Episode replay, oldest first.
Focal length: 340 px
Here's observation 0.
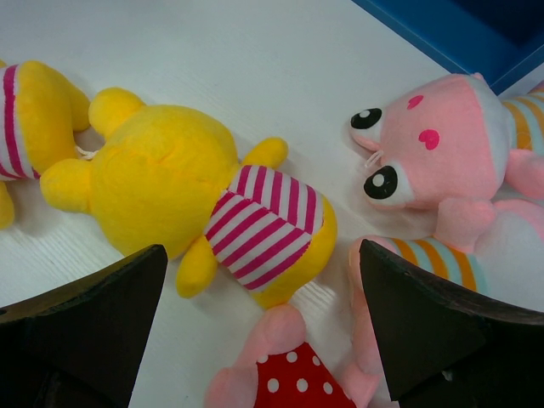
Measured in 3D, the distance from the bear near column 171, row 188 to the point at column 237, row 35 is 19.7cm.
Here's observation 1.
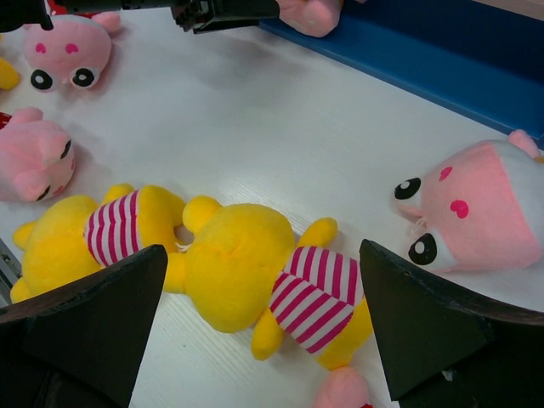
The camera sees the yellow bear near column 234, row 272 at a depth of 27.8cm.
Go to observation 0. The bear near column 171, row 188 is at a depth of 21.2cm.
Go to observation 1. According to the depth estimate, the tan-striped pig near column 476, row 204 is 25.1cm from the camera.
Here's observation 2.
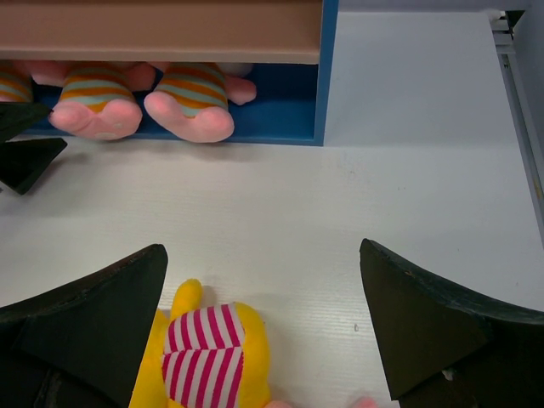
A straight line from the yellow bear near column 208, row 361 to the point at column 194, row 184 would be 21.7cm long.
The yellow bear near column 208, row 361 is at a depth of 25.1cm.
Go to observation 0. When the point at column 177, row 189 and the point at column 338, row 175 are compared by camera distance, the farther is the point at column 338, row 175.
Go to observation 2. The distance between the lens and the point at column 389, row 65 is 46.2cm.
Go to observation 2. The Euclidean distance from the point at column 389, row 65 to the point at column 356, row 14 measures 11.2cm.
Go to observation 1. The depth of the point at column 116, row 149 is 46.0cm.
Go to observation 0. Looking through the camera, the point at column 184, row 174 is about 21.4cm away.
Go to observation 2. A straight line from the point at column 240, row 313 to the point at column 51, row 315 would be 21.4cm long.
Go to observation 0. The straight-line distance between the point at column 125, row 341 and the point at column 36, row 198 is 23.9cm.
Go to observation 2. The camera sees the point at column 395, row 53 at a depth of 47.0cm.
